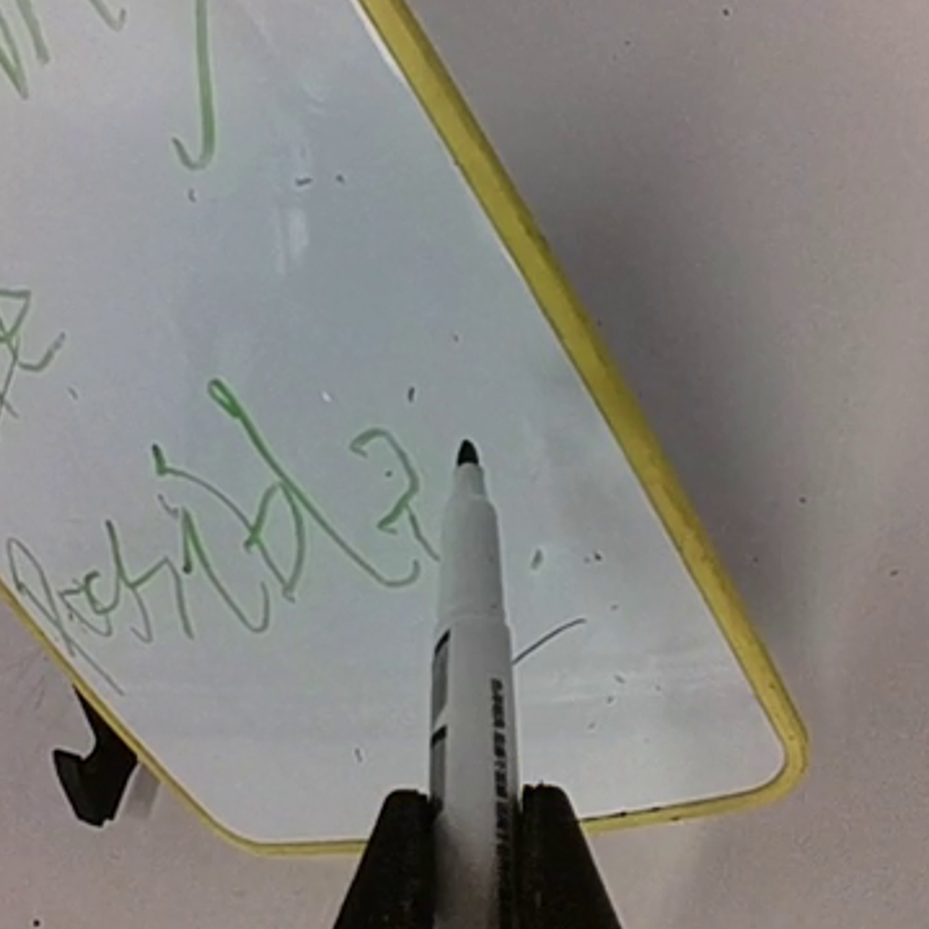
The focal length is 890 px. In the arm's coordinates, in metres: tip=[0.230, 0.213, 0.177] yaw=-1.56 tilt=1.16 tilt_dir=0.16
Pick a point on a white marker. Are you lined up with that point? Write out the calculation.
White marker: pixel (469, 643)
Going straight down, the gripper lands at: (500, 819)
Error right in the image ≈ -0.003 m
Error up in the image ≈ 0.022 m
Image right, in the arm's axes = (cos(yaw), sin(yaw)) = (cos(-1.56), sin(-1.56)) = (0.011, -1.000)
Image up, in the arm's axes = (-sin(yaw), cos(yaw)) = (1.000, 0.011)
Move = error right · image right + error up · image up = -0.003 · (0.011, -1.000) + 0.022 · (1.000, 0.011) = (0.022, 0.003) m
New position = tip + move = (0.230, 0.213) + (0.022, 0.003) = (0.252, 0.216) m
Distance to move = √(0.022² + 0.003²) = 0.022 m
Lined up (within 0.02 m)? 0.022 ≥ 0.02, so no
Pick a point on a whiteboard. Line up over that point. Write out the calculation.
Whiteboard: pixel (322, 166)
Going straight down, the gripper lands at: (500, 819)
Error right in the image ≈ -0.028 m
Error up in the image ≈ 0.111 m
Image right, in the arm's axes = (cos(yaw), sin(yaw)) = (cos(-1.56), sin(-1.56)) = (0.011, -1.000)
Image up, in the arm's axes = (-sin(yaw), cos(yaw)) = (1.000, 0.011)
Move = error right · image right + error up · image up = -0.028 · (0.011, -1.000) + 0.111 · (1.000, 0.011) = (0.111, 0.029) m
New position = tip + move = (0.230, 0.213) + (0.111, 0.029) = (0.341, 0.242) m
Distance to move = √(0.111² + 0.029²) = 0.115 m
Lined up to begin with (within 0.02 m)? 0.115 ≥ 0.02, so no
